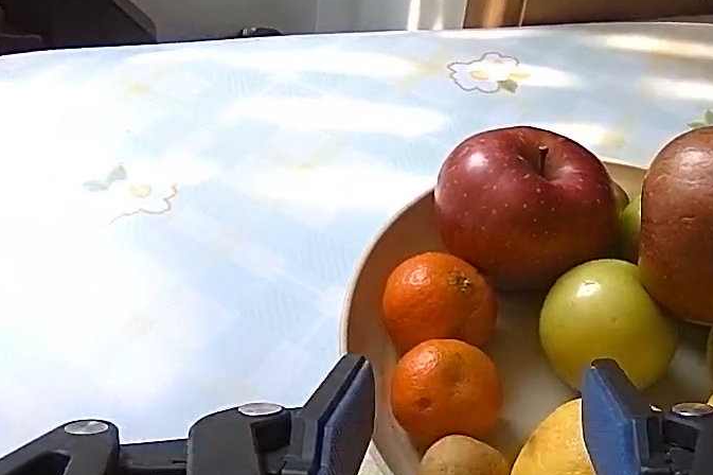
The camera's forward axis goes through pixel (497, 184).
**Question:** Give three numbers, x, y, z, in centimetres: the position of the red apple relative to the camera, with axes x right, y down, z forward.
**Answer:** (1.7, 0.6, 26.8)

